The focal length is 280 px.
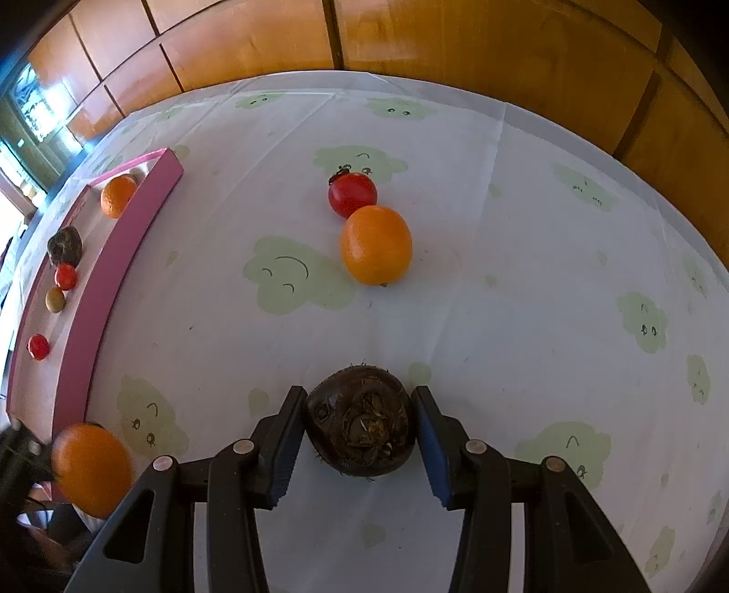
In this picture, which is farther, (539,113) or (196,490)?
(539,113)

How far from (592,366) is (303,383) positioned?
15.4 centimetres

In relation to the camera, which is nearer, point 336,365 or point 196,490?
point 196,490

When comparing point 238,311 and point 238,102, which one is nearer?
point 238,311

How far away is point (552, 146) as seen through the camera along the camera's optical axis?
6.90 inches

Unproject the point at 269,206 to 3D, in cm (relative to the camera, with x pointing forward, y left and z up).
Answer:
(16.5, 5.8, 7.3)

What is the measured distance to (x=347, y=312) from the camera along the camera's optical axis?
0.14m

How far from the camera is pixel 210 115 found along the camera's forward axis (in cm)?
23.8

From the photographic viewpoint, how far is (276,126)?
203 millimetres

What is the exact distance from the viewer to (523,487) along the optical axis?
6.1 centimetres

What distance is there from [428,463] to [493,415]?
0.05 metres

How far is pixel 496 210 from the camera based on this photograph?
151 millimetres

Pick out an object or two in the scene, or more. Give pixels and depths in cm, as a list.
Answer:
- smooth orange [377, 243]: 11.9 cm
- red tomato [351, 194]: 14.1 cm
- white cloth [523, 274]: 13.5 cm

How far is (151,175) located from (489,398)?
27.4 centimetres

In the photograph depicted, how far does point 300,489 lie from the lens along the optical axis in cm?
10.6

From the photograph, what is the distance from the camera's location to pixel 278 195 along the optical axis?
16.8cm

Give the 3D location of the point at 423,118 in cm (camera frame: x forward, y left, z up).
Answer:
(19.2, -5.5, 17.3)

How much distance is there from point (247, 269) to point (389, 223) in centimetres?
8.4
